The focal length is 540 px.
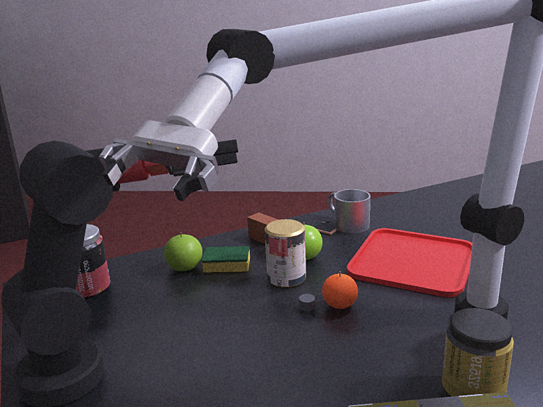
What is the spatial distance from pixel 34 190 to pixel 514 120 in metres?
0.64

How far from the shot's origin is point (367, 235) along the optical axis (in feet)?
3.88

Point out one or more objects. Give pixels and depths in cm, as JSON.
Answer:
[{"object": "tray", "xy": [413, 262], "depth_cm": 105.7}, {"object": "cap", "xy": [307, 302], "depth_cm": 91.2}, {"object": "sponge", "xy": [226, 259], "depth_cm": 104.8}, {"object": "jar", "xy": [476, 353], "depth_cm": 64.9}]

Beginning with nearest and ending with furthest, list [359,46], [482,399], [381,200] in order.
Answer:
[482,399], [359,46], [381,200]

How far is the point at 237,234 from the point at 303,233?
0.28 meters

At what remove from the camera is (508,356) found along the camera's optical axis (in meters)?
0.66

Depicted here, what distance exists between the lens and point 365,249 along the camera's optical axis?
3.666 feet

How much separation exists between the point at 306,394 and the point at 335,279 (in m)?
0.23

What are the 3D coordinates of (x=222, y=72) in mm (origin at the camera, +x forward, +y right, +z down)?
(600, -54, -146)

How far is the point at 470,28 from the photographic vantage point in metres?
0.69

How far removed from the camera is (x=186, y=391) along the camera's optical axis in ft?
2.45

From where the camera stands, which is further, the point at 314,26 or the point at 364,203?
the point at 364,203

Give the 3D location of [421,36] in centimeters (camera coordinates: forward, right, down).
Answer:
(67.8, 18.9, -21.2)

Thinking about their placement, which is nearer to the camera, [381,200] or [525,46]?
[525,46]

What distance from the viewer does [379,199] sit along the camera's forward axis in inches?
54.23

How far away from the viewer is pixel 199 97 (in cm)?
57.4

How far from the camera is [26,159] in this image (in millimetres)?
705

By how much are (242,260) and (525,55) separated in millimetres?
600
